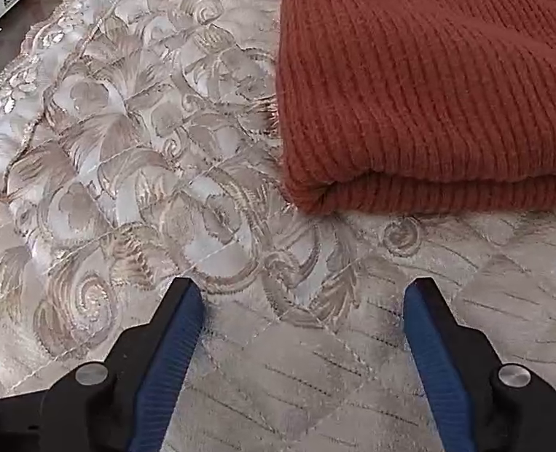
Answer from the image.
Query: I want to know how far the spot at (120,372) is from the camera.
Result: 82 millimeters.
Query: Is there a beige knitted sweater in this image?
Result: Nope.
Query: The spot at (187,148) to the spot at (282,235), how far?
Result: 50 millimeters.
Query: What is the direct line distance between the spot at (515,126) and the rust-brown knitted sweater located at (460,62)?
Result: 26 millimeters.
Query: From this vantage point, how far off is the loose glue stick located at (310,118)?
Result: I can't spot any loose glue stick.
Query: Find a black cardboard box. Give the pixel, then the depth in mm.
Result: I can't spot any black cardboard box.
